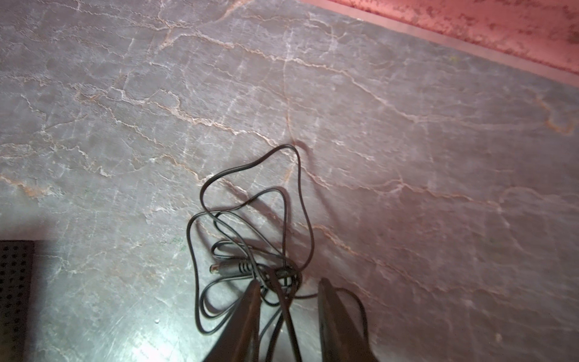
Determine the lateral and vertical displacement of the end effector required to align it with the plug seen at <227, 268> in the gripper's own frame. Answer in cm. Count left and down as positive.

(3.6, 2.2)

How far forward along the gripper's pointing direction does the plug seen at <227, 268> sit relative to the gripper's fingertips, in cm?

3.1

